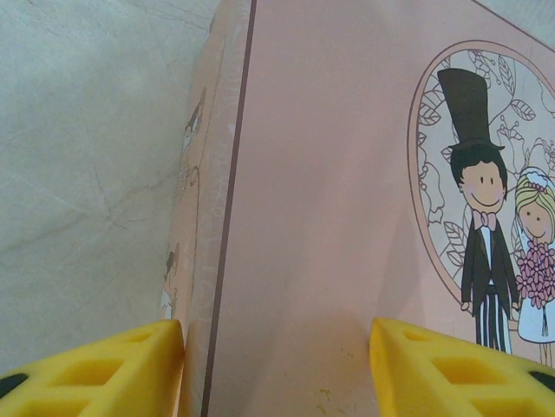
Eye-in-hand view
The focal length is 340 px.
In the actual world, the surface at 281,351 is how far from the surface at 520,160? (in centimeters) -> 12.4 cm
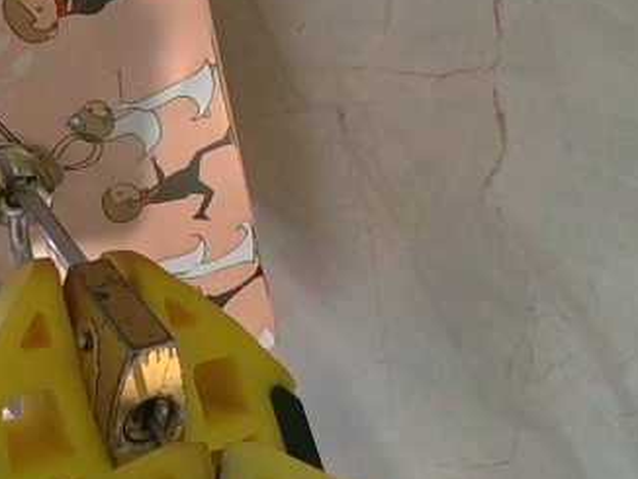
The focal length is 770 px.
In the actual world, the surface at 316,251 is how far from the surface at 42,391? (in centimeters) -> 14.8 cm
